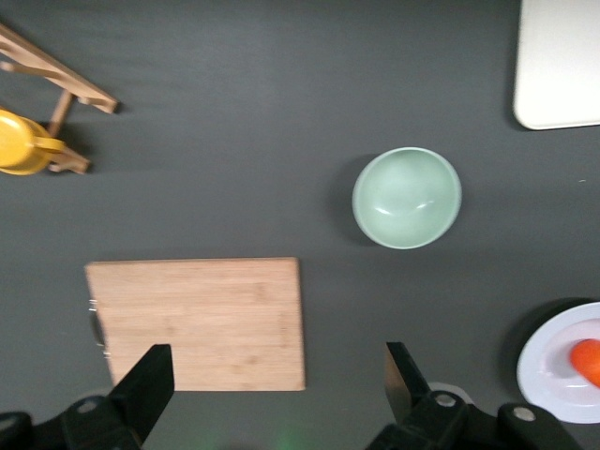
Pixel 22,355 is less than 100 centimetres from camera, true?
Yes.
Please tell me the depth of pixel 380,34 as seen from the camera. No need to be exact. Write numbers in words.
Forty-seven centimetres.
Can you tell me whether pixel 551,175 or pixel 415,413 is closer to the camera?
Pixel 415,413.
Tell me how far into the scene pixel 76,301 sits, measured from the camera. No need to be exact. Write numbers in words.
Sixty centimetres.
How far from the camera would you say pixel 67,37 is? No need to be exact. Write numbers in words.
Forty-eight centimetres.
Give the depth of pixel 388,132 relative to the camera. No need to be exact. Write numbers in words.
Fifty centimetres.
